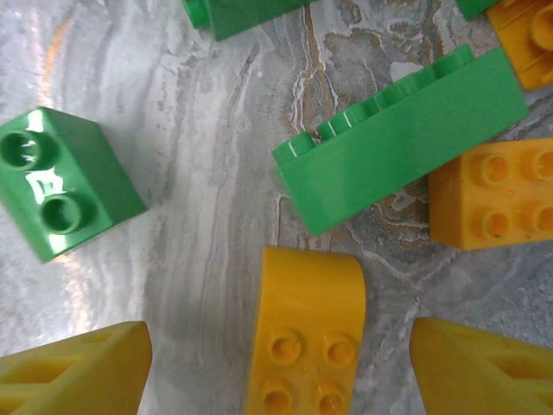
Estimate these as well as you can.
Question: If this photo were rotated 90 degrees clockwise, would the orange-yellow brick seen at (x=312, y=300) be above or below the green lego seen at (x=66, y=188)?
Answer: below

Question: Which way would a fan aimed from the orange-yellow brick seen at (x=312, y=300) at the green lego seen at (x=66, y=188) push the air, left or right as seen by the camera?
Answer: left

